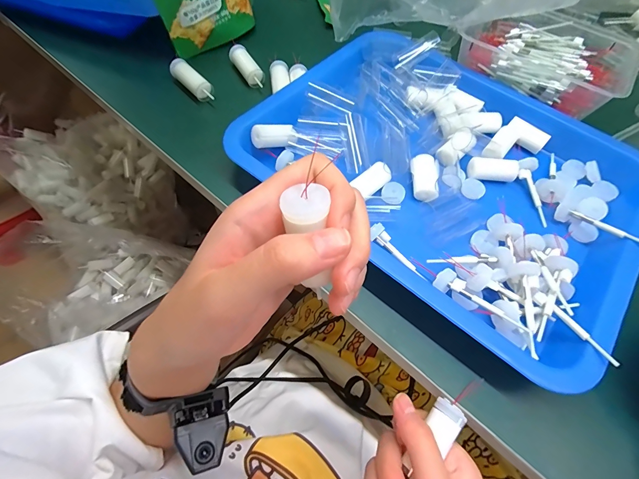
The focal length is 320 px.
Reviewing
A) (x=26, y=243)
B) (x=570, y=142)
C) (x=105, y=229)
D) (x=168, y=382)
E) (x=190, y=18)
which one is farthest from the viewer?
(x=105, y=229)

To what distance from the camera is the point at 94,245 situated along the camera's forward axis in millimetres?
658

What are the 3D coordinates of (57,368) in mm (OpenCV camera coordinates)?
(-207, 102, 256)

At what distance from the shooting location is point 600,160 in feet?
1.01

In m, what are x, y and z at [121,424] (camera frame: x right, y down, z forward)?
(-0.159, 0.149, 0.260)

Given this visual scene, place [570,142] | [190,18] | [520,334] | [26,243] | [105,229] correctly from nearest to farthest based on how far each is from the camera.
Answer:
[520,334]
[570,142]
[190,18]
[26,243]
[105,229]

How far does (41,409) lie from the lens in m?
0.24

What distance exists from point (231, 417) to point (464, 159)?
0.37m

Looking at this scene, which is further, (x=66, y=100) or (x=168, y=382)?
(x=66, y=100)

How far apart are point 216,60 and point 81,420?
0.38 metres

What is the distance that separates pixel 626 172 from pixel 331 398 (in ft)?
1.22

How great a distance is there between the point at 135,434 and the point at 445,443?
0.793ft

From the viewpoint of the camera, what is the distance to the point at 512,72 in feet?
1.11

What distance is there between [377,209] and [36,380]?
29.7cm

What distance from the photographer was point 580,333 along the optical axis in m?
0.21

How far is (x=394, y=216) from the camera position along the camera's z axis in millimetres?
279

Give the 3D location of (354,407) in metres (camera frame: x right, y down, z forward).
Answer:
(0.040, 0.191, 0.368)

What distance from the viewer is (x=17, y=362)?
256mm

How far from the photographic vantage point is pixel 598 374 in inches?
7.88

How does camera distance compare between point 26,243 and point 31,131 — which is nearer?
point 26,243

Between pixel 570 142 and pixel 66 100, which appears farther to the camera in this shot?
pixel 66 100

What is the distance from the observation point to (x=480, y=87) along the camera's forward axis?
336 mm

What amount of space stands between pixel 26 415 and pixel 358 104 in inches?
14.88
